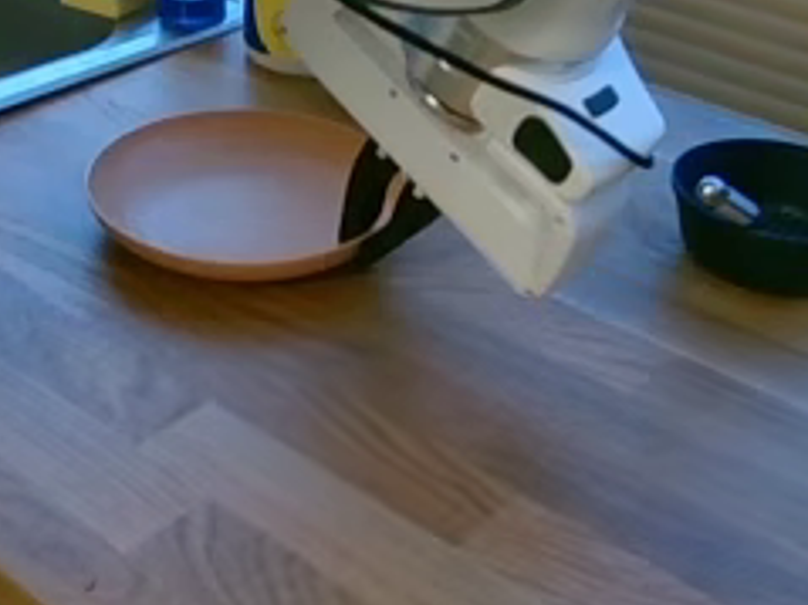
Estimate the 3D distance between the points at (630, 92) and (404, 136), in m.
0.114
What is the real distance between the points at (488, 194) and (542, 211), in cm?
3.1
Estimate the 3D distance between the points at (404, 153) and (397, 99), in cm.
2.9
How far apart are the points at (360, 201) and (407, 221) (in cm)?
3.4
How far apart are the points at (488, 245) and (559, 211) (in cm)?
6.0
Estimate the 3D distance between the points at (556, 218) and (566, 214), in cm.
0.9
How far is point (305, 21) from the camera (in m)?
0.678
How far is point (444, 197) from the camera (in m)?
0.655
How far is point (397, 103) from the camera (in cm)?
65.2
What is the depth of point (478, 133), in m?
0.623
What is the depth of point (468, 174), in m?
0.636
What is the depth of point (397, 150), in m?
0.667
